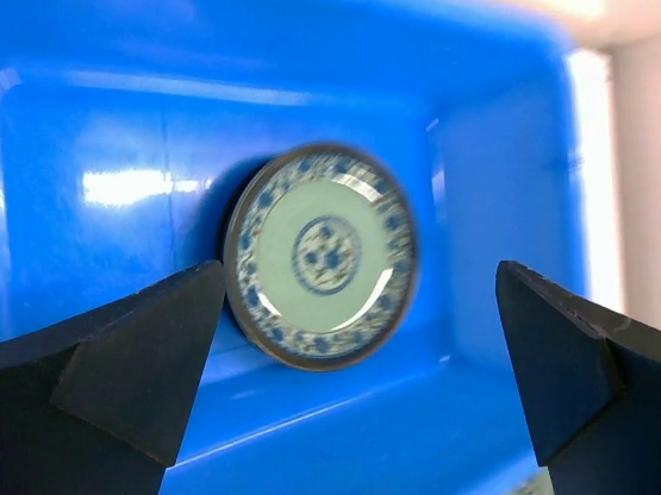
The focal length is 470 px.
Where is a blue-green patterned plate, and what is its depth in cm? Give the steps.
Position in the image: (322, 257)
Endpoints: (306, 147), (334, 368)
Span in the image = sqrt((334 - 306)^2 + (368 - 147)^2) = 223 px
Actual span ≈ 14.8 cm
Depth = focal length * actual span / span in the image = 470 * 14.8 / 223 = 31.2 cm
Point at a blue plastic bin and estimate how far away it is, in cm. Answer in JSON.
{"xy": [173, 57], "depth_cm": 26.5}
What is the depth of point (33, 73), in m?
0.241
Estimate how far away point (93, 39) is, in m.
0.232
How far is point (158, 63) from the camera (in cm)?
26.9
